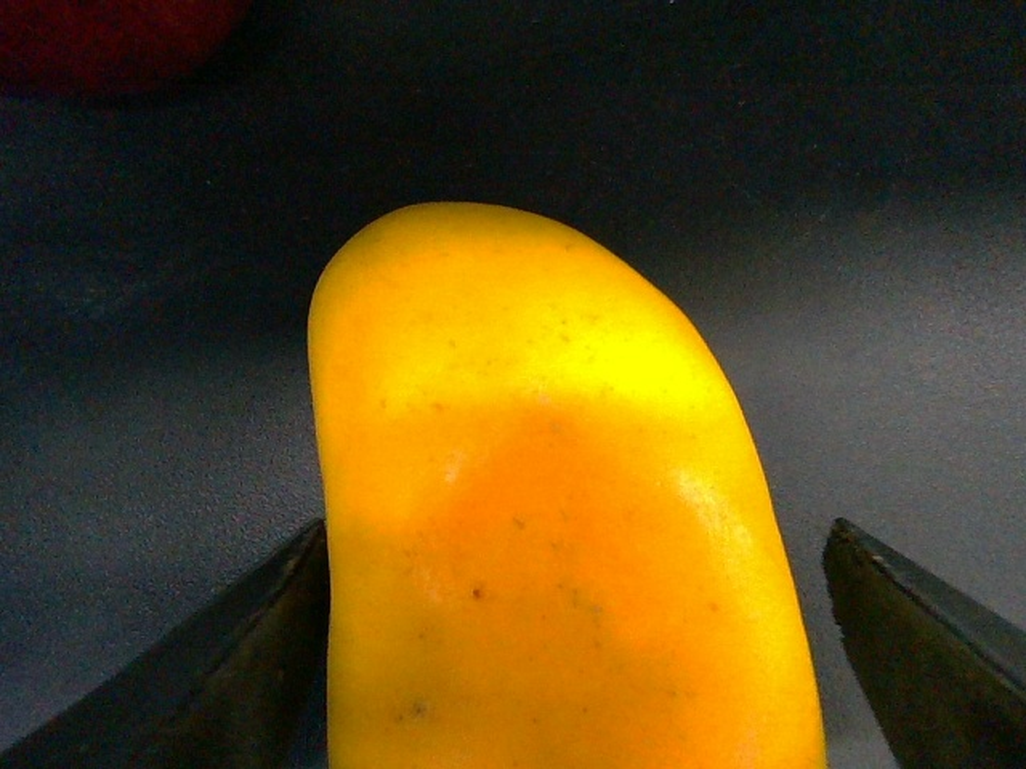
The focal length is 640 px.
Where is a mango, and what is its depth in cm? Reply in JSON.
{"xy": [565, 588], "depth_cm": 7.0}
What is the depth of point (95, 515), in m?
0.118
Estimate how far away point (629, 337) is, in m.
0.078
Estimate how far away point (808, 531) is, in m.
0.122
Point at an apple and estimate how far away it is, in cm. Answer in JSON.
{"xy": [61, 47], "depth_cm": 8.9}
